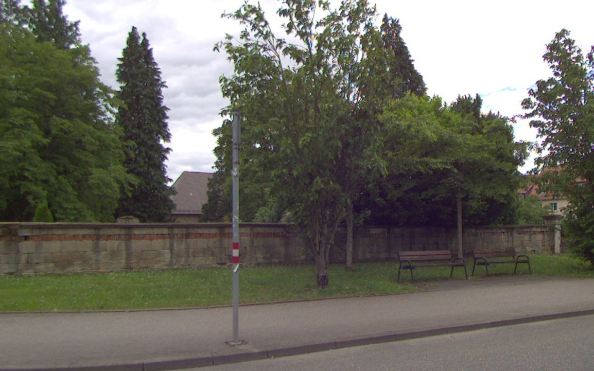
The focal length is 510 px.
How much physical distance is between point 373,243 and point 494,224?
7.14 m

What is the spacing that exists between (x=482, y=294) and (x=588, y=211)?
7215 mm

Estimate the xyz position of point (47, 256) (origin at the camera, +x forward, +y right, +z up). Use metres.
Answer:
(13.45, -6.39, -1.77)

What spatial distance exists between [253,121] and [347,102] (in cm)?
208

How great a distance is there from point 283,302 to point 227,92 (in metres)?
4.95

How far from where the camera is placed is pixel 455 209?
17.8m

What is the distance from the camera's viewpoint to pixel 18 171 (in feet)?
101

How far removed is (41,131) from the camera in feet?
110

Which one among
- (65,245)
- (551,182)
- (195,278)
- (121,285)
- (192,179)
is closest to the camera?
(121,285)

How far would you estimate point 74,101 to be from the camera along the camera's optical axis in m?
34.9

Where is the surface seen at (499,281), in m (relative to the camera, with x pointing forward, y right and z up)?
(12.14, 5.01, -2.28)

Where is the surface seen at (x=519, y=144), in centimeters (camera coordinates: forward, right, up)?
(1759, 789, 139)

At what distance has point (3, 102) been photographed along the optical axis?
3074cm

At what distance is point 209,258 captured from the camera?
51.2 feet

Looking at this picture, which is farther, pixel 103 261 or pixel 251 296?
pixel 103 261

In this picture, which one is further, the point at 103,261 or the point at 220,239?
the point at 220,239

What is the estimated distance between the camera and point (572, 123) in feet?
50.1

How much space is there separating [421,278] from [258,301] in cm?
531

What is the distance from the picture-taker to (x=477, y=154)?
691 inches

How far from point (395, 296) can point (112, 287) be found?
6026 millimetres

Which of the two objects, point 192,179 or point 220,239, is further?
point 192,179

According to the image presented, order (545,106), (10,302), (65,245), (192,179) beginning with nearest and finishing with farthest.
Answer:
1. (10,302)
2. (65,245)
3. (545,106)
4. (192,179)

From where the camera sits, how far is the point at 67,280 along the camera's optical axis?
11585 mm
